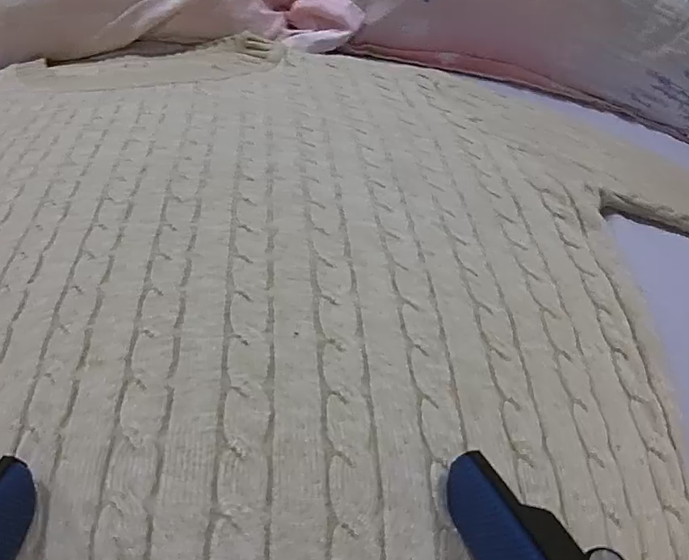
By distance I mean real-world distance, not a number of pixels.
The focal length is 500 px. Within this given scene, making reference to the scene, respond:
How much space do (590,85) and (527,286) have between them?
32.7cm

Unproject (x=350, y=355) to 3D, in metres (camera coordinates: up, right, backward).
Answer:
(-0.023, 0.002, -0.150)

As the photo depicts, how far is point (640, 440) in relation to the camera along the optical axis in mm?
140

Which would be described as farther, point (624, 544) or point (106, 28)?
point (106, 28)

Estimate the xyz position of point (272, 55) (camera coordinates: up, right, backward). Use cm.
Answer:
(17.7, -4.9, -35.8)

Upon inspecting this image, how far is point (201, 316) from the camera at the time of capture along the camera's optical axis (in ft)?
0.500

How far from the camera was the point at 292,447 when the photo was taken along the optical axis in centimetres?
12.3

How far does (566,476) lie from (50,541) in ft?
0.463

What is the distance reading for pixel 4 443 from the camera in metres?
0.105

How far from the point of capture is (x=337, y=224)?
0.200 metres

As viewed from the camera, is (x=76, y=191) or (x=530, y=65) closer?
(x=76, y=191)

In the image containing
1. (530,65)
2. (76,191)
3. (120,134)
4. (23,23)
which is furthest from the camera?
(530,65)

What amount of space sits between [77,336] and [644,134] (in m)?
0.485

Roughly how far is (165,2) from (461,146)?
0.827 ft

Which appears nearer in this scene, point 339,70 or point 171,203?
point 171,203

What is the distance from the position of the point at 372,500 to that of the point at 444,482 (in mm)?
21

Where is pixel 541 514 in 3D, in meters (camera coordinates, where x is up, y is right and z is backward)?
(-0.046, 0.043, -0.088)

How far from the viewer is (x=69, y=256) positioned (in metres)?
0.164

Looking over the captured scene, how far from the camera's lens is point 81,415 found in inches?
4.62

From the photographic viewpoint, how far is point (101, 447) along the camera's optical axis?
11.2 centimetres

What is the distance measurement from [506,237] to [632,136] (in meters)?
0.277

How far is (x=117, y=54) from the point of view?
1.148 ft

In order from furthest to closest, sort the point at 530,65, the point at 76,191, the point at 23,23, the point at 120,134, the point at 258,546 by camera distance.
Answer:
the point at 530,65 > the point at 23,23 > the point at 120,134 > the point at 76,191 > the point at 258,546
